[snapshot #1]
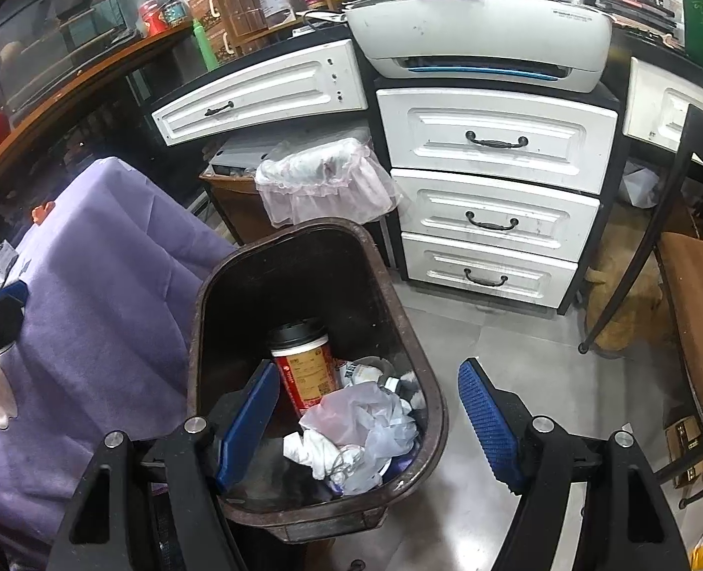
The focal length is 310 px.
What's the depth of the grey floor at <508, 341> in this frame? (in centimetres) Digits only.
73.0
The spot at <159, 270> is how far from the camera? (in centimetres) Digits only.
33.7
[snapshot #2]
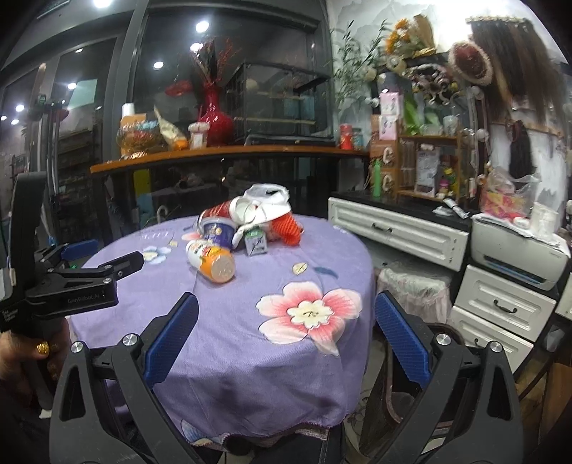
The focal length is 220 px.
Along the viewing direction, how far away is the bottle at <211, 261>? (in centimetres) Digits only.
35.5
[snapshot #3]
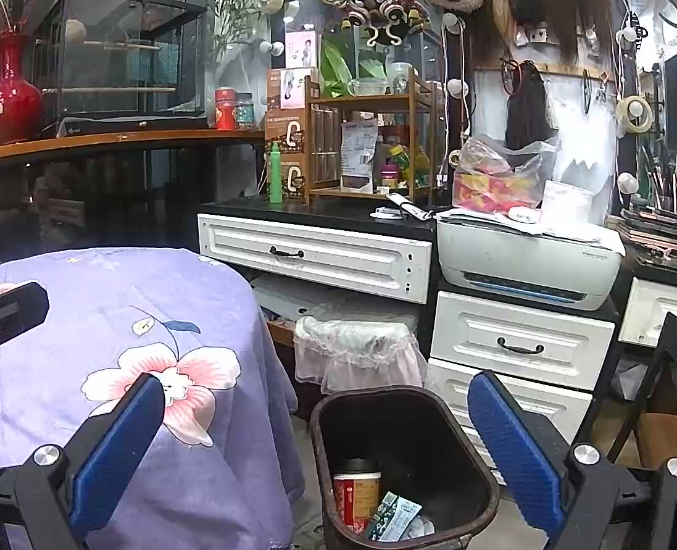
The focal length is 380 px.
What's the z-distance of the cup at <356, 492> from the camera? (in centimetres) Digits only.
53.5
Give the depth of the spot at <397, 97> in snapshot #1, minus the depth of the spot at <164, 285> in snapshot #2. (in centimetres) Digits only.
10.8
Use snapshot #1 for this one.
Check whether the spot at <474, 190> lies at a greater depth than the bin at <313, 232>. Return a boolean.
True
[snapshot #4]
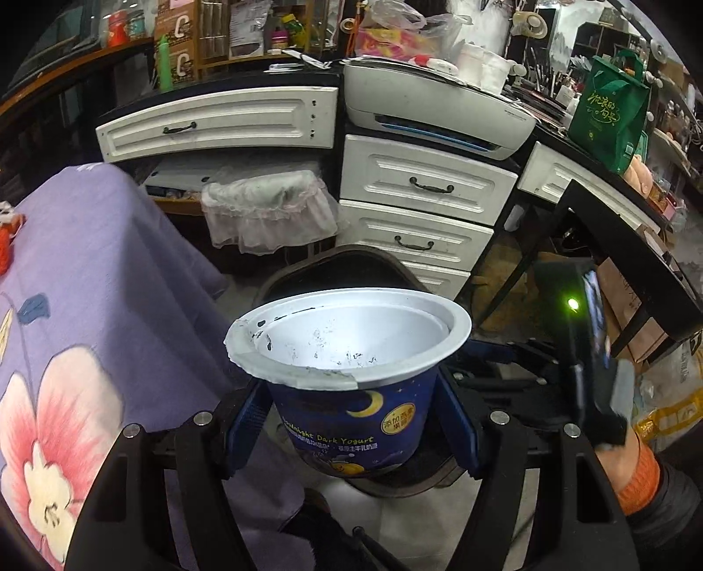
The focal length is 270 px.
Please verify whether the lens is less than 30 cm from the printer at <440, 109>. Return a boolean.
False
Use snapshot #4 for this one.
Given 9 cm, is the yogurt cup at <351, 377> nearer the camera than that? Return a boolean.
True
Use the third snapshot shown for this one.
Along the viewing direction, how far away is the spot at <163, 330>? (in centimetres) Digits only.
41.8
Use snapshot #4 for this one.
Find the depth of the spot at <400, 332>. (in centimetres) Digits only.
12.0
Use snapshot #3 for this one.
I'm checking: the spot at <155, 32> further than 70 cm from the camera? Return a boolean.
True
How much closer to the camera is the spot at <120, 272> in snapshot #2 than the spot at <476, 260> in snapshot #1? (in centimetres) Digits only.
53.9
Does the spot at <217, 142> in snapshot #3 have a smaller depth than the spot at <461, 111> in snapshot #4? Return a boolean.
False
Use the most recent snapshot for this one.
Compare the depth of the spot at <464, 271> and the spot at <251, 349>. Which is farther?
spot at <464, 271>
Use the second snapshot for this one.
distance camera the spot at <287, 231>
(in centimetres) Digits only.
51.9
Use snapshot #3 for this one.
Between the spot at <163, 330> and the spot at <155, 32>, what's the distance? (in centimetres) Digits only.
153.8
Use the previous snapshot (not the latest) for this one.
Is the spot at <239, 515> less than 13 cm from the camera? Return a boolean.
False
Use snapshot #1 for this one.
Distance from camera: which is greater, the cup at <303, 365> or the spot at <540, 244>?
spot at <540, 244>
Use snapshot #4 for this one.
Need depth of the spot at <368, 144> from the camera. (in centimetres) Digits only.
52.4
